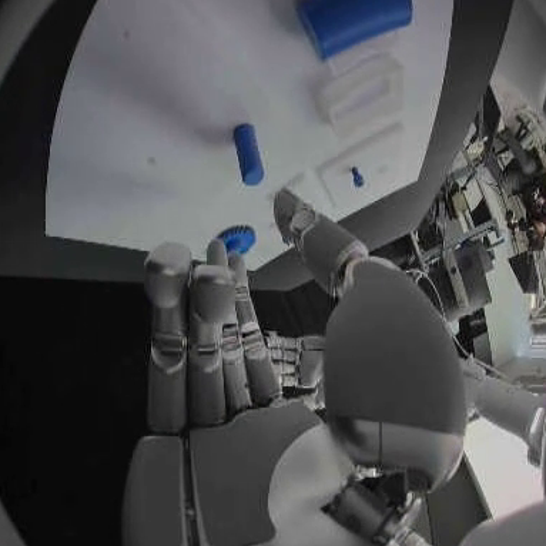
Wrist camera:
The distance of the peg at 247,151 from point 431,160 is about 31.0cm.
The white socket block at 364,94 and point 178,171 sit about 17.6cm from each other.
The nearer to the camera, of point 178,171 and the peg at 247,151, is the peg at 247,151.
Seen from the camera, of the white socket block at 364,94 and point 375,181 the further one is point 375,181.
